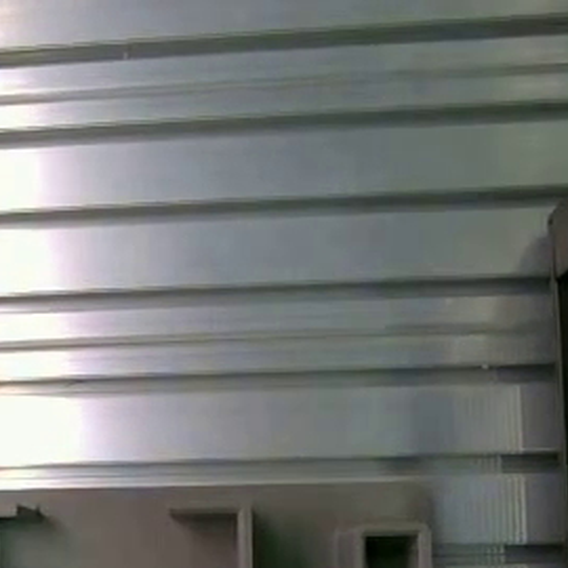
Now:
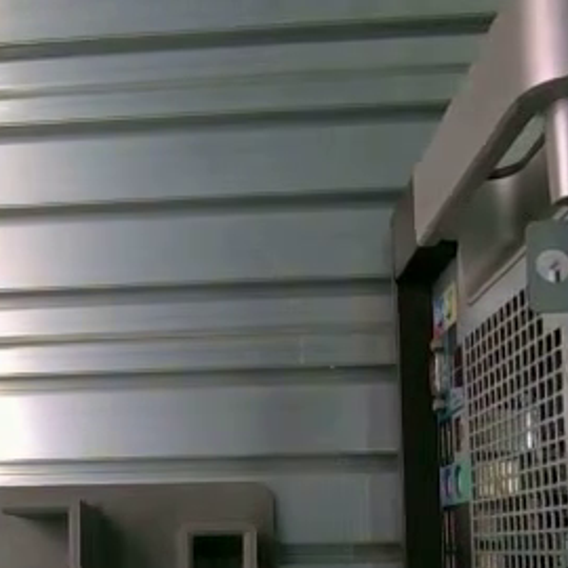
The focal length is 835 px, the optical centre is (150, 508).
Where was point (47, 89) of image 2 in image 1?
[182, 87]
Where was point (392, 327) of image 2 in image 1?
[550, 326]
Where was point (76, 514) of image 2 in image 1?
[247, 514]
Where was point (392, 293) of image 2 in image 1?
[550, 292]
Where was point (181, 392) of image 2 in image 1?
[331, 391]
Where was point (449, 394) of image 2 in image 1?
out of view
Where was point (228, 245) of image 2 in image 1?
[376, 243]
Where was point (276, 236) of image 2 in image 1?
[426, 235]
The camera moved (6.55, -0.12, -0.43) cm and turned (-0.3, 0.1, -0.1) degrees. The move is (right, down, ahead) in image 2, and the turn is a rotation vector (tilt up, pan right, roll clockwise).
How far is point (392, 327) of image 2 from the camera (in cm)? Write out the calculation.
In image 1: (550, 326)
Lens distortion: small
With the camera's turn undone = (550, 326) rotated by (0.3, -0.1, 0.1) degrees = (549, 322)
Disparity in x = 549 − 392 = 157 px
Pixels from centre = 549 − 150 = 399 px
Depth = (focal length × move right − pixels from centre × move ahead) / disparity = (835 × 6.55 − 399 × (-0.43)) / 157 = (5469.25 − (-171.57)) / 157 = 5640.82 / 157 = 35.9 cm
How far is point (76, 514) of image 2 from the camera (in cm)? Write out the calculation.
In image 1: (247, 514)
Lens distortion: small
With the camera's turn undone = (247, 514) rotated by (0.3, -0.1, 0.1) degrees = (246, 510)
Disparity in x = 246 − 76 = 170 px
Pixels from centre = 246 − 150 = 96 px
Depth = (focal length × move right − pixels from centre × move ahead) / disparity = (835 × 6.55 − 96 × (-0.43)) / 170 = (5469.25 − (-41.28)) / 170 = 5510.53 / 170 = 32.4 cm
